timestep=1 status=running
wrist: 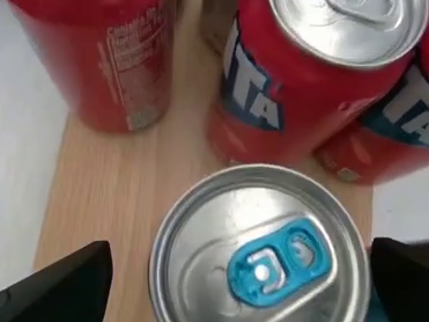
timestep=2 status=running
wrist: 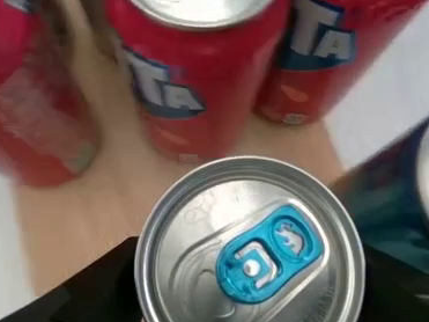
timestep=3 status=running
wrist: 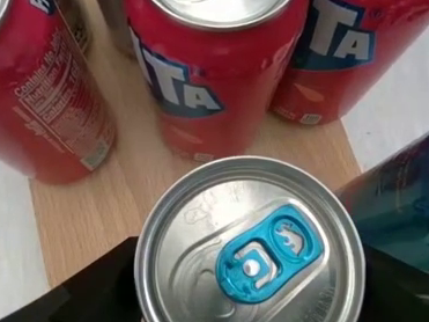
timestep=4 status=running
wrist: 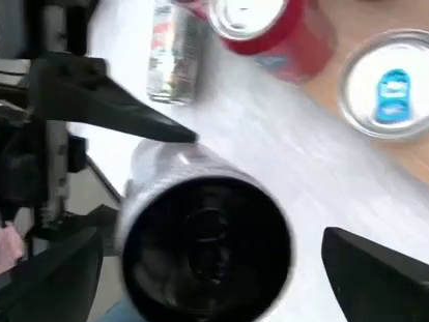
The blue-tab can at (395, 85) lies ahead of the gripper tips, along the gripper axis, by 7.1 centimeters.
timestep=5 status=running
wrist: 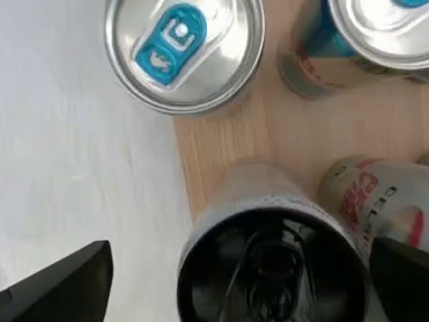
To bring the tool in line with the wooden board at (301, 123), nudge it right.
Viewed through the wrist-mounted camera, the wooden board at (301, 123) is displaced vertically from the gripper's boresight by 1.7 centimeters up.
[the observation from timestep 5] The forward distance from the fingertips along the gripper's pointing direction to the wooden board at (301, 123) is 14.9 centimeters.
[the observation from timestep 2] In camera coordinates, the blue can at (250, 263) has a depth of 8.3 centimeters.
